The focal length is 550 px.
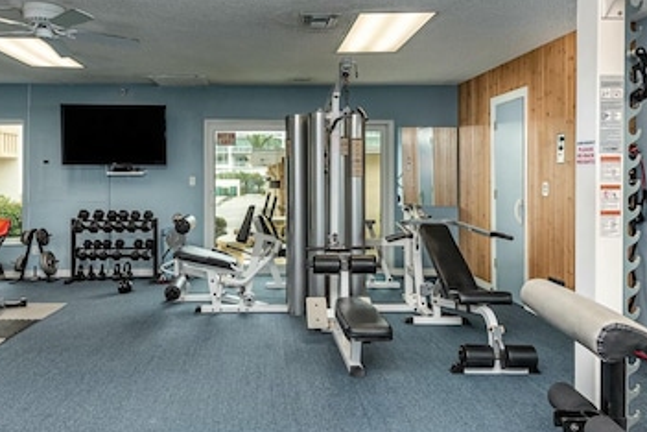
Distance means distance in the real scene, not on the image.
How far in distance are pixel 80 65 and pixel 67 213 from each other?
2093mm

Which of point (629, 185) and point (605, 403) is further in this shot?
point (629, 185)

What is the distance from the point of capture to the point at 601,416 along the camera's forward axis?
4.98 feet

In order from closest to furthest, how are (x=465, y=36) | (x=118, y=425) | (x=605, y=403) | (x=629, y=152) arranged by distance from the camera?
1. (x=605, y=403)
2. (x=629, y=152)
3. (x=118, y=425)
4. (x=465, y=36)

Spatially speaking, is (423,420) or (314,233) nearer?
(423,420)

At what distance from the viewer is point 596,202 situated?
2.20m

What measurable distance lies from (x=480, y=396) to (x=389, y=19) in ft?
8.74

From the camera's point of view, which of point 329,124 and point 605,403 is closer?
point 605,403

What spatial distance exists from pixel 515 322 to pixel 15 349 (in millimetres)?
4097

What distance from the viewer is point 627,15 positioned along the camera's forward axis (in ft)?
7.11

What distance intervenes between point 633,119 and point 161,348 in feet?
10.7

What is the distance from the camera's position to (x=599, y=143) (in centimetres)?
218

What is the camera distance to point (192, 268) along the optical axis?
17.9 feet

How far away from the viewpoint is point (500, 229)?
612 centimetres

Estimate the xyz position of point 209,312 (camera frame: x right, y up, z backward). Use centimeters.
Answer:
(-107, -89, -509)

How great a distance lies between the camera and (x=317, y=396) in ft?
10.7

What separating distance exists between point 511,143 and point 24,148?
5740 millimetres

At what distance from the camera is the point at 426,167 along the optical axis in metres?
7.22

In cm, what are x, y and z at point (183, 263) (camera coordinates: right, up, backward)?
(-141, -46, -543)

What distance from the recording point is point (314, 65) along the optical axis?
18.6ft

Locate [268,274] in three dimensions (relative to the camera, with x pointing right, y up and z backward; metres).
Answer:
(-0.74, -0.74, -7.16)

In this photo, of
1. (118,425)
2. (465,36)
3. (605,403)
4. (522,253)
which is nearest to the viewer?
(605,403)

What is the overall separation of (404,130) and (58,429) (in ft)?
18.0
